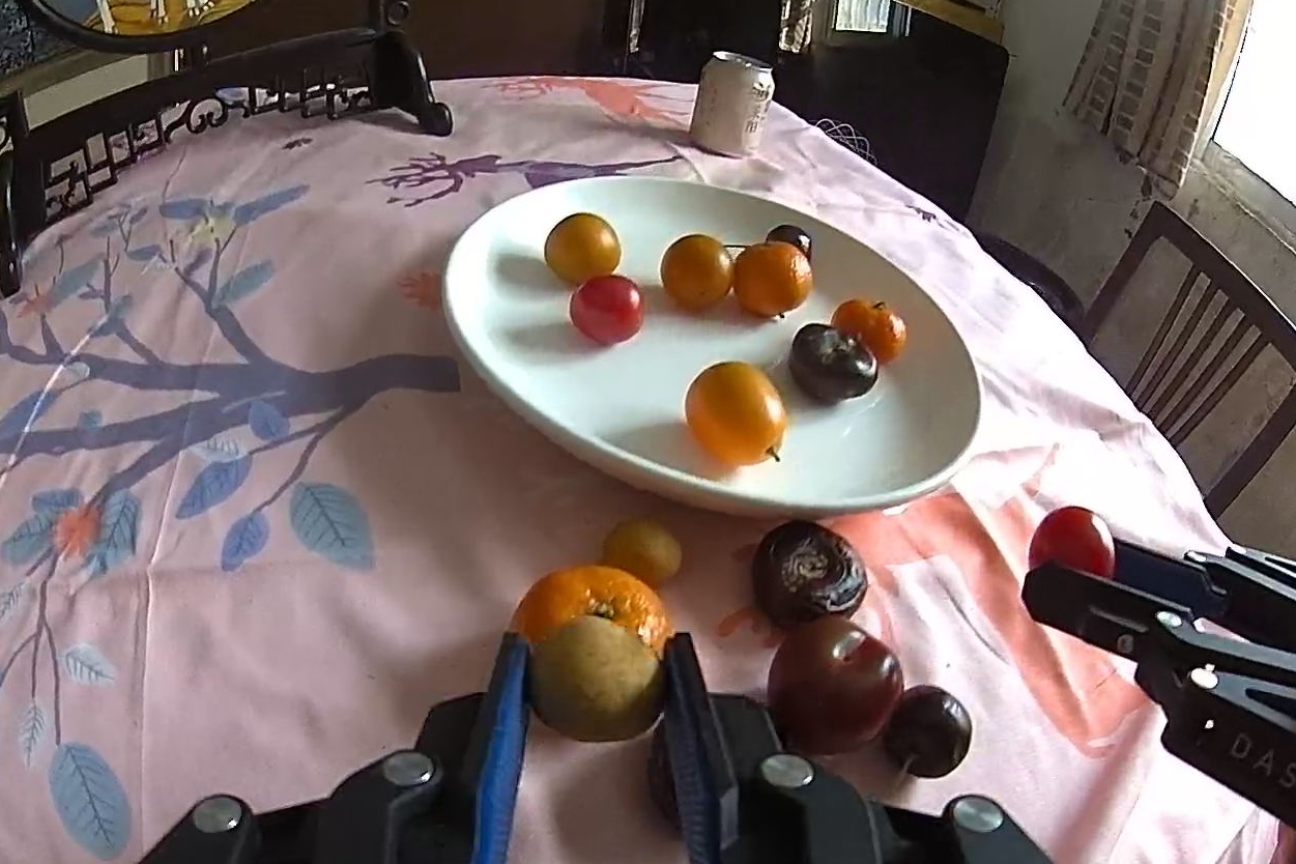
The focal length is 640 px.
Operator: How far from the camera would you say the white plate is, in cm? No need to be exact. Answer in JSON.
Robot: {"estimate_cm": 26}
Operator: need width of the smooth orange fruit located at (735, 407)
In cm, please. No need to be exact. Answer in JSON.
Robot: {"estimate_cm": 4}
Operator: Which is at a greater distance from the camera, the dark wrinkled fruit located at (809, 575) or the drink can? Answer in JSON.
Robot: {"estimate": "drink can"}
